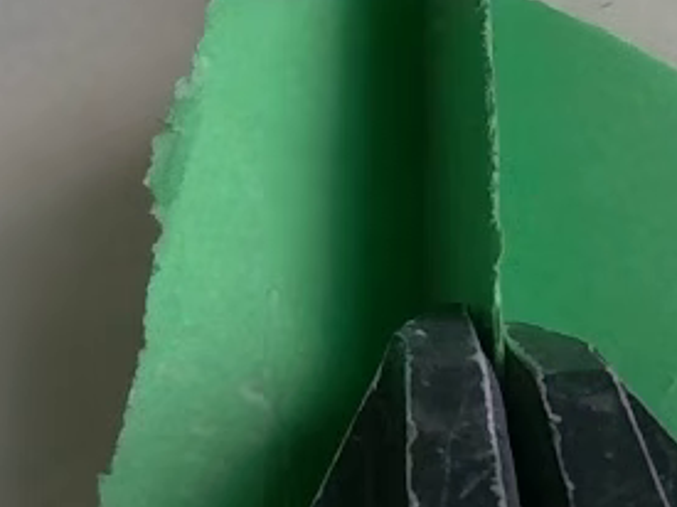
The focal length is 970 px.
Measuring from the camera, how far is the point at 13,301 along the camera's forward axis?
0.138 meters

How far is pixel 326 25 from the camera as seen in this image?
0.129 meters

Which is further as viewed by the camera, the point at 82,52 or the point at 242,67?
the point at 82,52

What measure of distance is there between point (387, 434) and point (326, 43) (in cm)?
6.8

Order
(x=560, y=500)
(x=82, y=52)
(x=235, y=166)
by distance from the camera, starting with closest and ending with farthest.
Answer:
1. (x=560, y=500)
2. (x=235, y=166)
3. (x=82, y=52)

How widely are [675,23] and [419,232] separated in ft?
0.256

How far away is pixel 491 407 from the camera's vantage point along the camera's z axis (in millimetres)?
74

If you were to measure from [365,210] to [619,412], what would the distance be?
0.047m

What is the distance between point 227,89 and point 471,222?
0.119 feet

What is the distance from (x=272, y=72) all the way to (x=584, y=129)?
4.1cm

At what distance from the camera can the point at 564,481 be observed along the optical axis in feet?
0.217

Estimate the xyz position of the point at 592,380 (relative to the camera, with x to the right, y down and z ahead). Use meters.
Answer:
(0.021, 0.011, 0.079)

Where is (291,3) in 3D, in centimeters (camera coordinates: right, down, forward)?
(-0.6, -3.3, 12.9)

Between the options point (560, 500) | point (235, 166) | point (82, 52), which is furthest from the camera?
point (82, 52)

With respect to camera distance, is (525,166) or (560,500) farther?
(525,166)

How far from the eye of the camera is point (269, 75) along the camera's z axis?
122 millimetres

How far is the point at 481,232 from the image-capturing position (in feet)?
0.330

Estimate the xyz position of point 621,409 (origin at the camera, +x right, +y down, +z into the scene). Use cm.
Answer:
(2.2, 1.2, 7.4)

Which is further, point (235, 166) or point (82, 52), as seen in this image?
point (82, 52)

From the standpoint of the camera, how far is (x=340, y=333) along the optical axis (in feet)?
0.339

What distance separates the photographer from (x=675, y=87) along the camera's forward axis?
0.419 feet

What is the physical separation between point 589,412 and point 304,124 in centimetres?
5.8

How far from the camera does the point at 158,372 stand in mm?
98
